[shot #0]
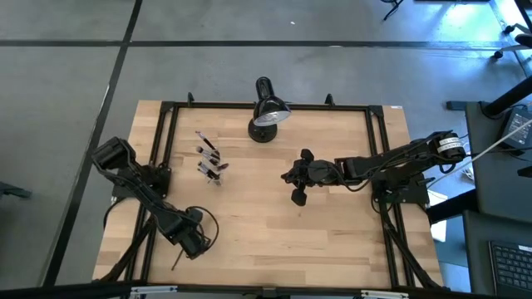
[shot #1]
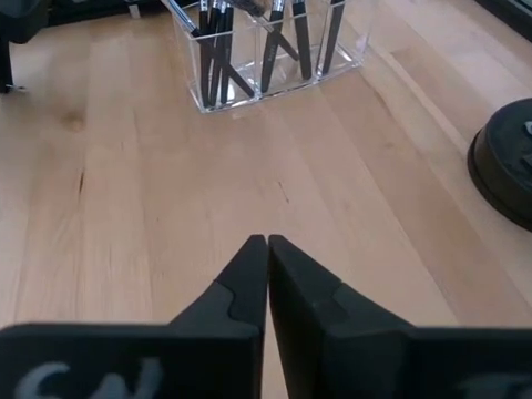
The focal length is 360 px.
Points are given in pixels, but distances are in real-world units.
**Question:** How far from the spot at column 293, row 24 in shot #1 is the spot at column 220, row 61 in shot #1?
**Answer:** 8.1 cm

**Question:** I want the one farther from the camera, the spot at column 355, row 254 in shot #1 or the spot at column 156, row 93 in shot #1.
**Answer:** the spot at column 156, row 93 in shot #1

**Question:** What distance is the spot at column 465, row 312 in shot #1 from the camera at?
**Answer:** 23.5 cm

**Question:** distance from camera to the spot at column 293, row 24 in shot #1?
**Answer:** 34.4 cm

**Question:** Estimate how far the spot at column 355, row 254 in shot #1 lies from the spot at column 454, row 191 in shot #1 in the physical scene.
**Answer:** 10.2 cm

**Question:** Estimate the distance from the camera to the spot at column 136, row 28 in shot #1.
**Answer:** 44.5 cm

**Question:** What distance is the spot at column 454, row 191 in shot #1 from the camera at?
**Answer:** 29.5 cm

